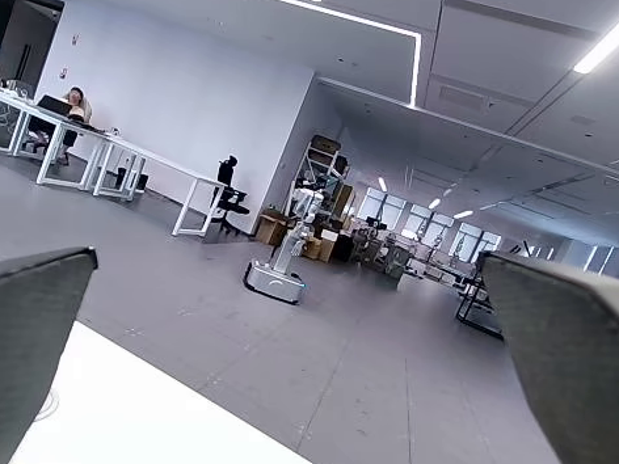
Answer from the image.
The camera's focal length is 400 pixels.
**Question:** Can you measure the surface at <584, 416> to the surface at <247, 446> in cm?
**Answer:** Around 39.5 cm, point to point.

**Question:** camera distance: the surface at <217, 441> less than the surface at <618, 408>? (Y/N)
**Answer:** N

**Question:** Of the surface at <247, 446> and the surface at <593, 386>, is the latter farther from the camera? (Y/N)
**Answer:** N

**Question:** What distance separates the surface at <34, 409> from the camera in cm?
**Answer:** The camera is 7.2 cm from the surface at <34, 409>.

**Question:** What's the distance between the surface at <34, 409> and the surface at <618, 408> in cm?
**Answer:** The distance is about 9.7 cm.

